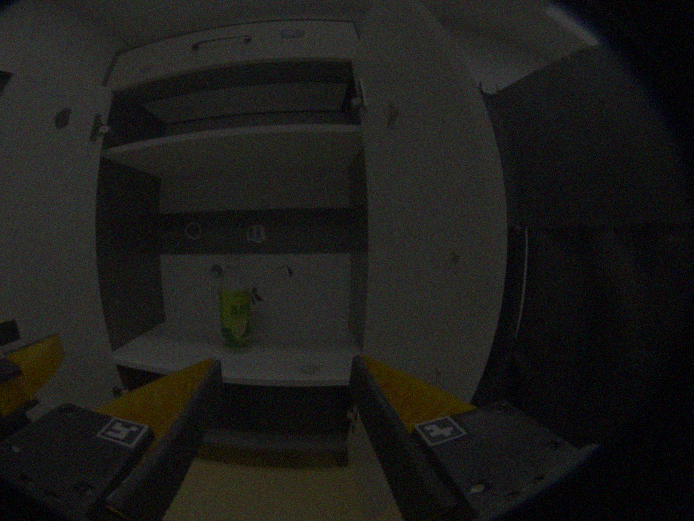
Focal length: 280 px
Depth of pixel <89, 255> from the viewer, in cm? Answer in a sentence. The camera is separated from pixel <89, 255> by 30.6 cm.
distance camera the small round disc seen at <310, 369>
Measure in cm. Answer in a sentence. The small round disc seen at <310, 369> appears at a camera distance of 45.1 cm.
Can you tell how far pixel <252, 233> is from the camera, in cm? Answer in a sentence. Pixel <252, 233> appears at a camera distance of 64.2 cm.
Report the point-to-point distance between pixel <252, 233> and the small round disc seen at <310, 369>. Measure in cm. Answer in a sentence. Measured point to point, pixel <252, 233> and the small round disc seen at <310, 369> are 39.1 cm apart.
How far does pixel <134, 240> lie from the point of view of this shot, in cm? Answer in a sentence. Pixel <134, 240> has a depth from the camera of 46.4 cm.
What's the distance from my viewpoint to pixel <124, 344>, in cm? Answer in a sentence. The depth of pixel <124, 344> is 40.2 cm.
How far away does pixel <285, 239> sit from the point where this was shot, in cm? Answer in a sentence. The distance from the camera to pixel <285, 239> comes out to 65.7 cm.
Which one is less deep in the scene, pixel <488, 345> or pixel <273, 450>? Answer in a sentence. Comparing how far pixel <488, 345> and pixel <273, 450> are from the camera, the nearer is pixel <488, 345>.
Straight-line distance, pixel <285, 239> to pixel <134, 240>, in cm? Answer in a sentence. Measured in 3D, the distance from pixel <285, 239> to pixel <134, 240> is 35.9 cm.
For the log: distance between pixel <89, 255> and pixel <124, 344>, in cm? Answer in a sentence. The Euclidean distance from pixel <89, 255> to pixel <124, 344> measures 23.3 cm.
